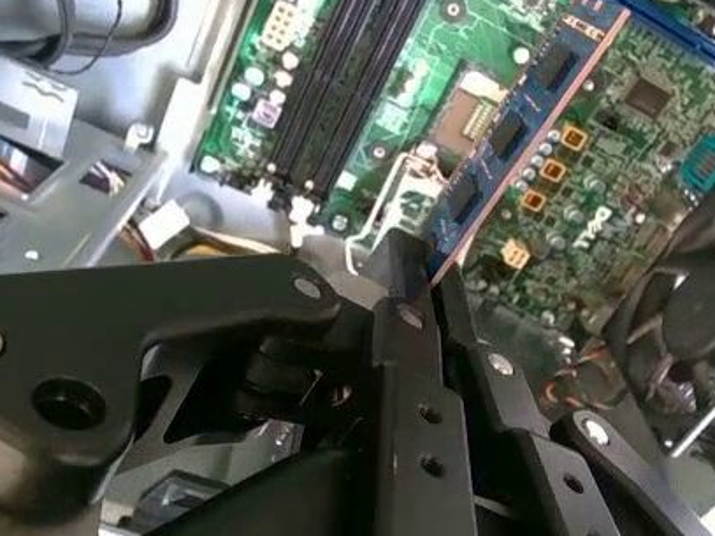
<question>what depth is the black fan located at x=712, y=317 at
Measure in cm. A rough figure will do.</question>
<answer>27 cm</answer>
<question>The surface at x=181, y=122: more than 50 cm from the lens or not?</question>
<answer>no</answer>
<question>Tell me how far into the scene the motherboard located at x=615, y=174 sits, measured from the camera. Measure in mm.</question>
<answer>355 mm</answer>
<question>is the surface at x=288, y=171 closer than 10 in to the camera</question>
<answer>no</answer>
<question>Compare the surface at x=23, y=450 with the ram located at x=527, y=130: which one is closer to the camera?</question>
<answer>the surface at x=23, y=450</answer>
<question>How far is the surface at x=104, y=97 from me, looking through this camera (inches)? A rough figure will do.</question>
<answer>14 in</answer>
